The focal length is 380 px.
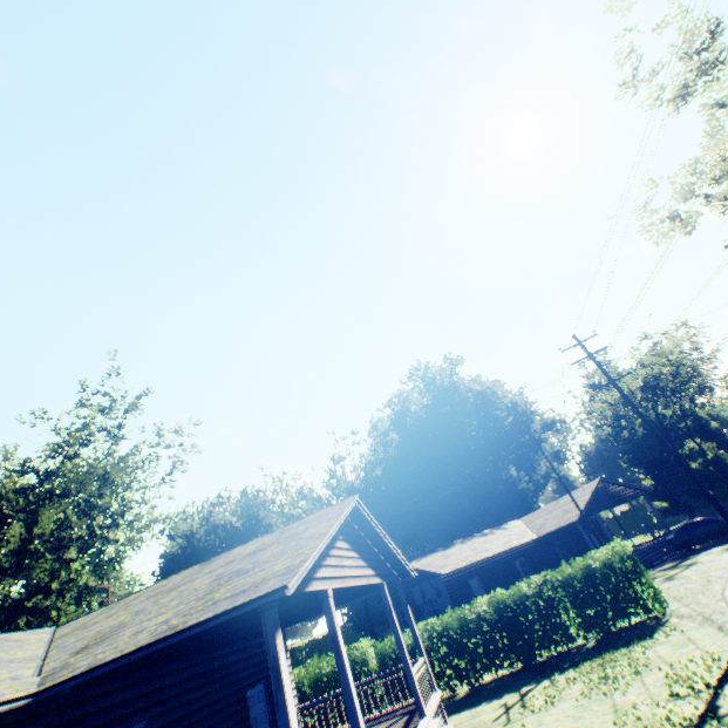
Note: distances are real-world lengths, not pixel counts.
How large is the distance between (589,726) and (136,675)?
10660 mm

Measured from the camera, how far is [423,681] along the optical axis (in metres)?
12.0

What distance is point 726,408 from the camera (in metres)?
73.0

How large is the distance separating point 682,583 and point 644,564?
11261 millimetres

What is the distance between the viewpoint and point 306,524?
994 cm

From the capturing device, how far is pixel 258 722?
37.5 feet

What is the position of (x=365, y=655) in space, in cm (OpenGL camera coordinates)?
(6, -1334, -1703)

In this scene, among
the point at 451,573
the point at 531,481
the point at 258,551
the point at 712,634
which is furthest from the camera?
the point at 531,481

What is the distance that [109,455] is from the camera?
3187 cm

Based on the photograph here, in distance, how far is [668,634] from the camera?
12591 millimetres

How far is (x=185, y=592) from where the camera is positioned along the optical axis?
810 centimetres

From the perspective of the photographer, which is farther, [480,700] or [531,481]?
[531,481]

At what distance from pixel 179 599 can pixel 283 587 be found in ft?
12.3

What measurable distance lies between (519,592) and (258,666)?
1110 cm

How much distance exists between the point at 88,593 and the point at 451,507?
120 feet

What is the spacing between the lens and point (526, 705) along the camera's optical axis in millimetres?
11677

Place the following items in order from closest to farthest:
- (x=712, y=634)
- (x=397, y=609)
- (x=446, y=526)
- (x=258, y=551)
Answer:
(x=258, y=551) → (x=712, y=634) → (x=397, y=609) → (x=446, y=526)

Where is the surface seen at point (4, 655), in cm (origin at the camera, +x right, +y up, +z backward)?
(-773, -631, -805)

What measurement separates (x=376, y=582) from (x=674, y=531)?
27.3 metres

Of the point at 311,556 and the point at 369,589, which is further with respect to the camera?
the point at 369,589

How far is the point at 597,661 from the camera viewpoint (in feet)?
41.6

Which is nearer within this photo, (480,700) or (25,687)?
(25,687)

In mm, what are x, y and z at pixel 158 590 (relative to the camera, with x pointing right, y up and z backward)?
(-5565, -6189, -10171)
